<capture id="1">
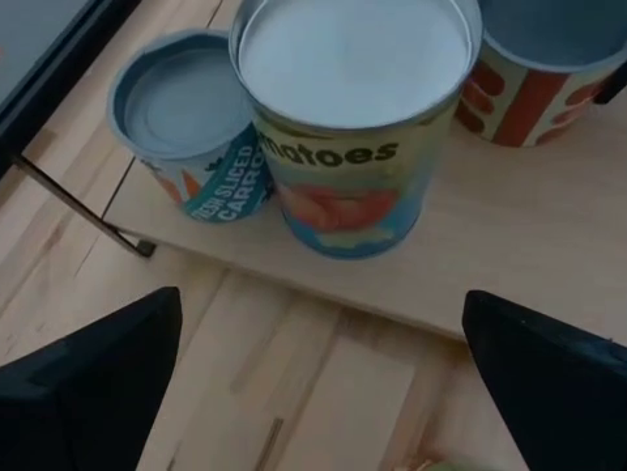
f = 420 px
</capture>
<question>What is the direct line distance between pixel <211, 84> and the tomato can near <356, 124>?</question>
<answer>3.5in</answer>
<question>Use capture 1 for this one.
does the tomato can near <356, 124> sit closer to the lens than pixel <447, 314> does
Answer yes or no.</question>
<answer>yes</answer>
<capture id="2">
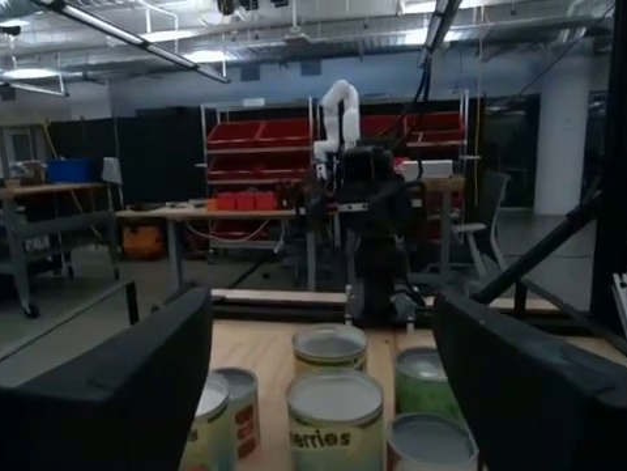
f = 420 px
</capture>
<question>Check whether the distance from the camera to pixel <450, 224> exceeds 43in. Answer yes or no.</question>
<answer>yes</answer>
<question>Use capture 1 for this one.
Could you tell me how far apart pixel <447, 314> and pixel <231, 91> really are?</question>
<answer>5.1in</answer>
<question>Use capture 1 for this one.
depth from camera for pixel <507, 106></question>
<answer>7.3in</answer>
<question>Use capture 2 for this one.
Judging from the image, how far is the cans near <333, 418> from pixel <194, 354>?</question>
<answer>8.2in</answer>
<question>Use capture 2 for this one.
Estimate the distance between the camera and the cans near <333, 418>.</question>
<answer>10.6in</answer>
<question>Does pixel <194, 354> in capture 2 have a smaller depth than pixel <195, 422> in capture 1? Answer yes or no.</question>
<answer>yes</answer>
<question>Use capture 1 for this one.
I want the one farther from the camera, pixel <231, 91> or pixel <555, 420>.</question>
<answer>pixel <231, 91></answer>
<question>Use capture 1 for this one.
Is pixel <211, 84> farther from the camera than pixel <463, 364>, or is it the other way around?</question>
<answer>pixel <463, 364></answer>
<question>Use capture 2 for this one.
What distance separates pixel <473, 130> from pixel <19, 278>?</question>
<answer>162.8in</answer>
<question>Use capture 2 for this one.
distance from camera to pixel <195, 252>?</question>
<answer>173.0in</answer>
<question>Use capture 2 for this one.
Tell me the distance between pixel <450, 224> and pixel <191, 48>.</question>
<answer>146.0in</answer>
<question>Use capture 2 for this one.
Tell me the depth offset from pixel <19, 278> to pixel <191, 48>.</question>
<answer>59.4in</answer>
